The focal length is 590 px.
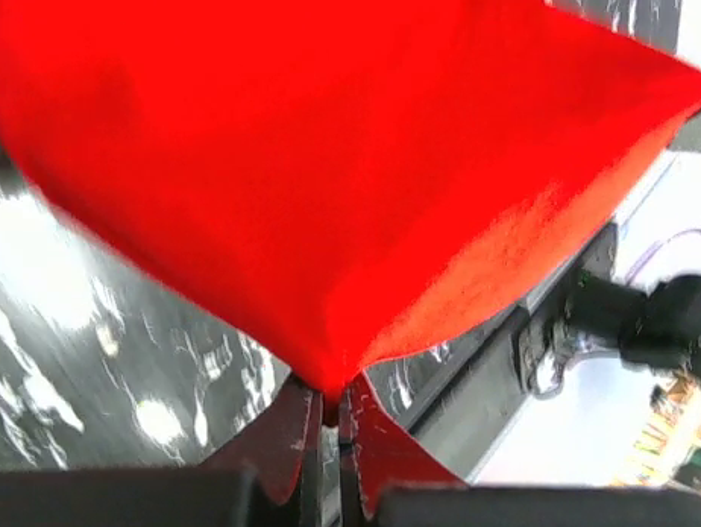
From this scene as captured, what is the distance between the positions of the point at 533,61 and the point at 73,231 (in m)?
0.187

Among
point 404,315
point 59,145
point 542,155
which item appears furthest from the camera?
point 542,155

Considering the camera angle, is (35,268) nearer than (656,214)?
Yes

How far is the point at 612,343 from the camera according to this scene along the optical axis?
0.547 m

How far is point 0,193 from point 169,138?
0.060m

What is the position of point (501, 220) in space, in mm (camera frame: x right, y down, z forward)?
(47, -13, 188)

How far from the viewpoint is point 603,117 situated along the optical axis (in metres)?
0.221

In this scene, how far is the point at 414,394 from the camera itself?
0.431m

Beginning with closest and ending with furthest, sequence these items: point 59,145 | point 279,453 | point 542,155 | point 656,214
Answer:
point 279,453, point 59,145, point 542,155, point 656,214

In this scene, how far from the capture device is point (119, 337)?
0.239 m

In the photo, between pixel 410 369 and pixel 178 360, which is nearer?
pixel 178 360

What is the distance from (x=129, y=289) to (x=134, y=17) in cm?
10.1

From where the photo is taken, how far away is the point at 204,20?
209 mm

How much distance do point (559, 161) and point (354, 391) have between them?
0.126m

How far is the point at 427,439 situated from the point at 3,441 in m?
0.191

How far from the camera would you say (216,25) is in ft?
0.690

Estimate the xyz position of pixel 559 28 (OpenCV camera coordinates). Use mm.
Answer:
(87, -98, 252)

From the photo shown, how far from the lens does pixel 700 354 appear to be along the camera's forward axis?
48.2 cm

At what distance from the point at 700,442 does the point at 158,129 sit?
425.9cm

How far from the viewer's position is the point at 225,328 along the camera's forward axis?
11.02 inches

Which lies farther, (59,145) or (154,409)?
(154,409)

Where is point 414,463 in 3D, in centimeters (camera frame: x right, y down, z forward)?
(0.9, 2.9, 8.3)

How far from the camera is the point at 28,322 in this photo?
0.210 m
